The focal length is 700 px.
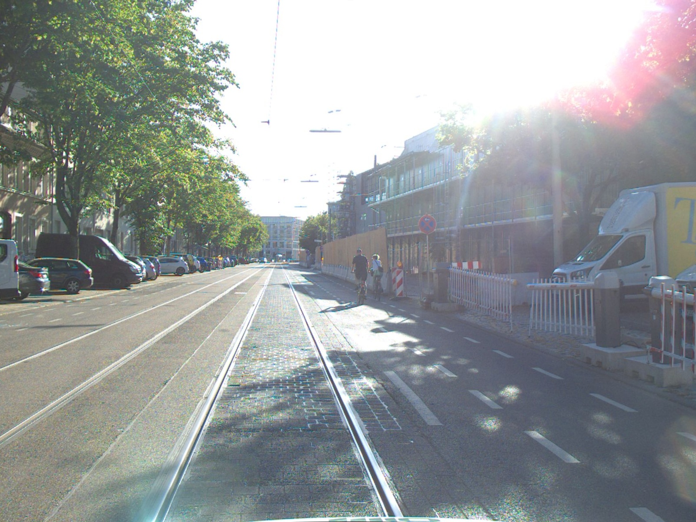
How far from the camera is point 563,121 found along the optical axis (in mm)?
24846

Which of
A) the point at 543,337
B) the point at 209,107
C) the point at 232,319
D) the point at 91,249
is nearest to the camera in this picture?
the point at 543,337

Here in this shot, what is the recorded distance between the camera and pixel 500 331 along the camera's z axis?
1572 cm

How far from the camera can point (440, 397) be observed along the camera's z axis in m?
7.97

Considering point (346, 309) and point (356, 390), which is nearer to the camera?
point (356, 390)

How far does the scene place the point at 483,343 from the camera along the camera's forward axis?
44.1 ft

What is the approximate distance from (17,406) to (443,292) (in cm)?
1571

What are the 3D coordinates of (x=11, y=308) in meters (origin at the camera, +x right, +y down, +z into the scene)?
(-10.28, 1.39, 21.49)

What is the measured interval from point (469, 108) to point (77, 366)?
17.4 m

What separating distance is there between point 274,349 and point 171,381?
324 cm

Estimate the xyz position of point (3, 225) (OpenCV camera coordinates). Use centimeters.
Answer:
(-1846, -181, 3760)

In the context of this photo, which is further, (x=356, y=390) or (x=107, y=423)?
(x=356, y=390)

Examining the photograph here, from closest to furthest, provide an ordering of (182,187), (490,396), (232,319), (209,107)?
(490,396) → (232,319) → (209,107) → (182,187)

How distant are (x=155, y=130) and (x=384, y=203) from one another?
95.3 ft

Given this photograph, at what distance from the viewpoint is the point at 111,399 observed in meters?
7.50

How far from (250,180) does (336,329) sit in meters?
27.2

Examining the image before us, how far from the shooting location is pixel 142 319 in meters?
17.3

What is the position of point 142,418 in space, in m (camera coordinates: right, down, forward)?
(-1.93, 1.41, 6.58)

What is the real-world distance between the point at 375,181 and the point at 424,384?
54706mm

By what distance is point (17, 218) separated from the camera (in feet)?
128

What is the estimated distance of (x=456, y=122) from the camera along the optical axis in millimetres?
26344

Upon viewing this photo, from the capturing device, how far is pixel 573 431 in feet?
21.6
